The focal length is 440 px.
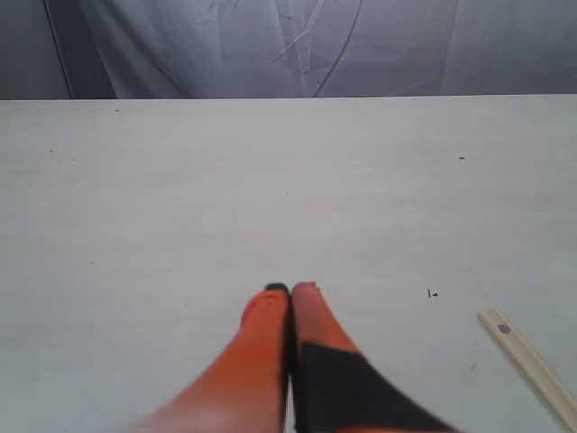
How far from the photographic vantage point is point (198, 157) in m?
0.52

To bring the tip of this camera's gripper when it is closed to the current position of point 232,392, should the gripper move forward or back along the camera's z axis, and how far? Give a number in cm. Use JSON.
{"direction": "back", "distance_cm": 5.1}

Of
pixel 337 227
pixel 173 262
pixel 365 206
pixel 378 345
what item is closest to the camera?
pixel 378 345

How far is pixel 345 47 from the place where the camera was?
774mm

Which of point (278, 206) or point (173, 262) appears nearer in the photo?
point (173, 262)

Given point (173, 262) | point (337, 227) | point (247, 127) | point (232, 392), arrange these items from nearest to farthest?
point (232, 392)
point (173, 262)
point (337, 227)
point (247, 127)

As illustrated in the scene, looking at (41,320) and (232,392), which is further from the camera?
(41,320)

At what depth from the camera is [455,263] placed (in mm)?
382

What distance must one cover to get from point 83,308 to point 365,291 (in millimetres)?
215

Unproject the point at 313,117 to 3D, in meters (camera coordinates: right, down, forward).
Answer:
(0.037, -0.110, 0.622)

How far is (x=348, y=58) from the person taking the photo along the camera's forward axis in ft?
2.58

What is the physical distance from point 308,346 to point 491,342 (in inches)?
11.05

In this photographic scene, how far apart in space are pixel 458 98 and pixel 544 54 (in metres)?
0.23

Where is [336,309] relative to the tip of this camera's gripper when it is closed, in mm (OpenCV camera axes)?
(36, 54, 217)

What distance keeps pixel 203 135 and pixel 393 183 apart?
248mm

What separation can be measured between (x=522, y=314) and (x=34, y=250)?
1.307 feet

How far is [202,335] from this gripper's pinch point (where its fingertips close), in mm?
216

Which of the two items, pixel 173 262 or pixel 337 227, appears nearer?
pixel 173 262

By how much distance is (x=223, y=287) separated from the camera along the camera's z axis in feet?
1.16

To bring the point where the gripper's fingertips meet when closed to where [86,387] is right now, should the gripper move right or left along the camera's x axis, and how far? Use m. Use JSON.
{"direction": "left", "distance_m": 0.127}

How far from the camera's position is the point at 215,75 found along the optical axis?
81.4 cm

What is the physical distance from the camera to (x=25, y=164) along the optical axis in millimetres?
501

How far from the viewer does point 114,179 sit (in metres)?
0.48

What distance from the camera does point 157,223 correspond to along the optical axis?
1.372ft

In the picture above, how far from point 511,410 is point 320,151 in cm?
34.1

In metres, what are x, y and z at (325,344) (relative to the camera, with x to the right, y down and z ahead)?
(0.007, 0.028, 0.085)

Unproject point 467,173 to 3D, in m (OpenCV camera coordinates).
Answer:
(0.205, -0.026, 0.506)
